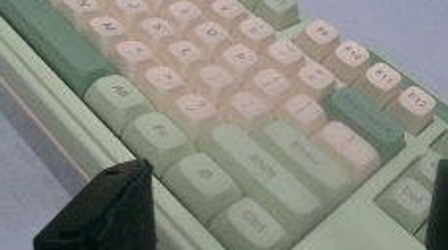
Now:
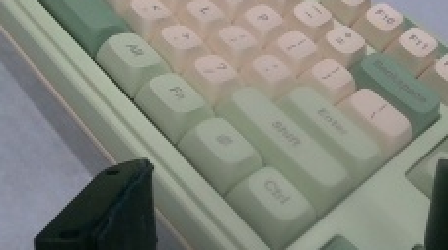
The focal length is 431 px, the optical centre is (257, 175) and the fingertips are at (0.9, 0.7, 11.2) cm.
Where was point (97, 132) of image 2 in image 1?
[85, 167]
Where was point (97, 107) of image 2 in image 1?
[86, 145]
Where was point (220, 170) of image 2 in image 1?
[202, 202]
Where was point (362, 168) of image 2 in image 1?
[333, 196]
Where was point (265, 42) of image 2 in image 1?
[242, 80]
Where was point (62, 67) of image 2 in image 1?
[52, 108]
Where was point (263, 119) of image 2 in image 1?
[241, 152]
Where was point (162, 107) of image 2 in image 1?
[147, 144]
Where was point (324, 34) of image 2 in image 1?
[297, 71]
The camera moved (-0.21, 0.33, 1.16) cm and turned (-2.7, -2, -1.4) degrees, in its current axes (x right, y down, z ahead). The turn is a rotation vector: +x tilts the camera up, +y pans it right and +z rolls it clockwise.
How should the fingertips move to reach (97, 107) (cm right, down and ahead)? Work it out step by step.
Same point in image 1: (86, 145)
Lens distortion: small
Without the rotation = (86, 145) rotated by (2.7, 2, 1.4) degrees = (103, 121)
Shift in y = 121 - 107 = 14 px
Pixels from centre = 121 - 175 = -54 px
Depth = (focal length * move down - pixels from centre * move ahead) / shift = (431 * 0.33 - (-54) * 1.16) / 14 = (142.23 - (-62.64)) / 14 = 204.87 / 14 = 14.6 cm
Right of the camera = (x - centre x) * depth / focal length = (97 - 257) * 14.6 / 431 = -5.4 cm
Down from the camera = (y - centre y) * depth / focal length = (107 - 175) * 14.6 / 431 = -2.3 cm
From the fingertips = (right, down, depth) - fingertips = (-5.4, -2.3, 14.6) - (0.9, 0.7, 11.2) = (-6.3, -3.0, 3.4) cm
Between the fingers? no
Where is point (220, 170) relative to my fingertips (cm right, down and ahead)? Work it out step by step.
Same point in image 1: (202, 202)
Lens distortion: small
Without the rotation = (202, 202) rotated by (2.7, 2, 1.4) degrees = (217, 180)
Shift in y = 180 - 170 = 10 px
Pixels from centre = 180 - 175 = 5 px
Depth = (focal length * move down - pixels from centre * move ahead) / shift = (431 * 0.33 - 5 * 1.16) / 10 = (142.23 - 5.8) / 10 = 136.43 / 10 = 13.6 cm
Right of the camera = (x - centre x) * depth / focal length = (220 - 257) * 13.6 / 431 = -1.2 cm
Down from the camera = (y - centre y) * depth / focal length = (170 - 175) * 13.6 / 431 = -0.2 cm
From the fingertips = (right, down, depth) - fingertips = (-1.2, -0.2, 13.6) - (0.9, 0.7, 11.2) = (-2.1, -0.9, 2.4) cm
Between the fingers? no
